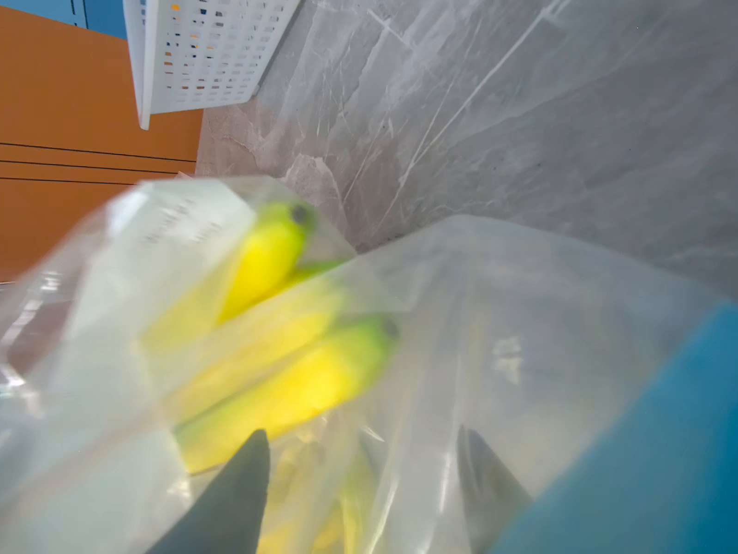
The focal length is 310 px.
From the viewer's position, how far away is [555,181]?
12.1 centimetres

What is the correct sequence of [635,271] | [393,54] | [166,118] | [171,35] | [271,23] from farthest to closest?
[166,118] → [271,23] → [171,35] → [393,54] → [635,271]

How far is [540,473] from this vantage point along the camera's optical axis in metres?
0.132

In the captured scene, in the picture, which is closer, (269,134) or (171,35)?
(171,35)

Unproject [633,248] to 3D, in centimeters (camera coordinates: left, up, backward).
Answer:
(-8.9, 0.9, -10.6)

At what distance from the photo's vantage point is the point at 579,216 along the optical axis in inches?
4.59

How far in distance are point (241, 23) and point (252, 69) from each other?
56 mm

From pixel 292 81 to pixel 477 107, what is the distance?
0.652 ft

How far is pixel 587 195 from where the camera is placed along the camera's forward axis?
114mm

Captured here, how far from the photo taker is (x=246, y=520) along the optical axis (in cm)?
8.0

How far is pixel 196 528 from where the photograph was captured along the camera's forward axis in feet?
0.202

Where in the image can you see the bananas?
[294, 383]

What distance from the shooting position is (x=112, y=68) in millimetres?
448

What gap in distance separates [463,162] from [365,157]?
0.077 meters

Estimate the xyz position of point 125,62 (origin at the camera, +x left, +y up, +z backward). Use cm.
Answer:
(36.3, 29.8, -44.8)

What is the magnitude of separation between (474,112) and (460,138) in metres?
0.012

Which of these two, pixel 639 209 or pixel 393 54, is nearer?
pixel 639 209

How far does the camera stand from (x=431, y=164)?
165 millimetres
